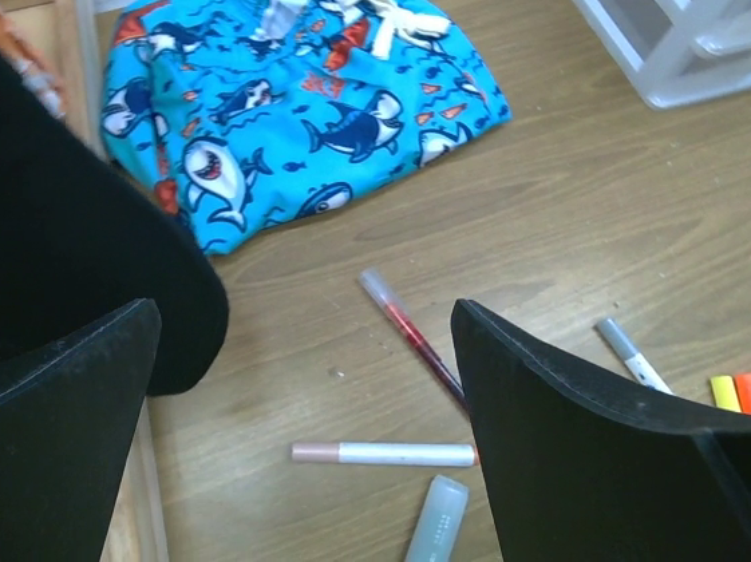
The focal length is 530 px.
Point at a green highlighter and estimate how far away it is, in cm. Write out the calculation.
Position in the image: (446, 502)
Endpoints: (419, 517), (458, 530)
Apparent size = √((458 − 419)² + (530 − 517)²) = 41 px
Physical size ≈ 2.4 cm
Distance = focal length × physical size ÷ apparent size = 530 × 2.4 ÷ 41 = 31.0 cm
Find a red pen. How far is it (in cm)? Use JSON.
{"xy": [371, 280], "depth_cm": 38.4}
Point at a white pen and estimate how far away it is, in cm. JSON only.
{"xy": [612, 333], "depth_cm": 36.5}
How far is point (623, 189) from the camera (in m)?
0.420
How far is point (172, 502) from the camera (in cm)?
33.4
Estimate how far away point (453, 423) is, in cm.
35.1
